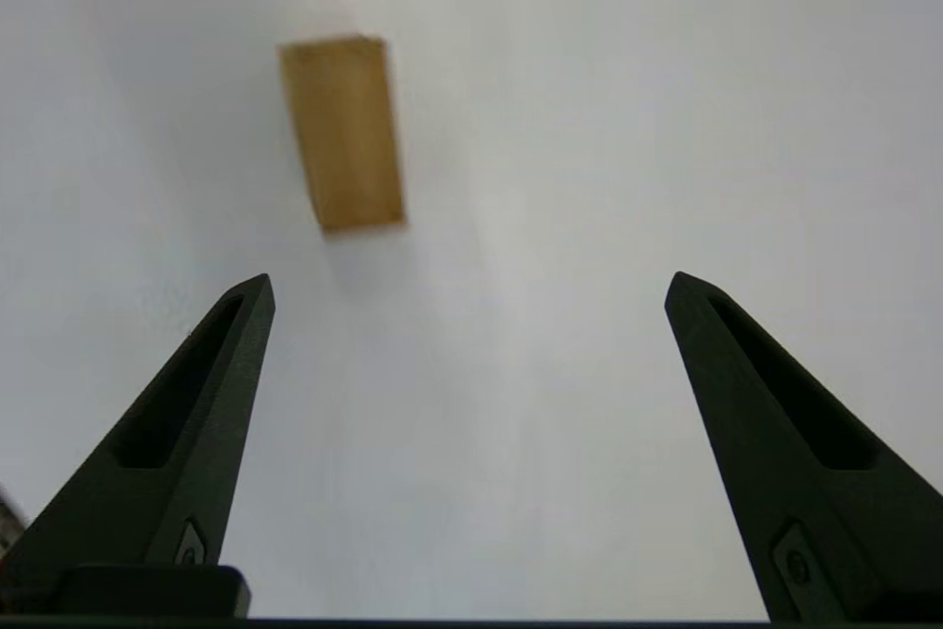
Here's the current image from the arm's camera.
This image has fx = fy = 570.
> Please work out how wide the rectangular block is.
Around 3.3 cm.
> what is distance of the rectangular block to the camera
Around 18.7 cm.
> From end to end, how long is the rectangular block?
Around 6.3 cm.
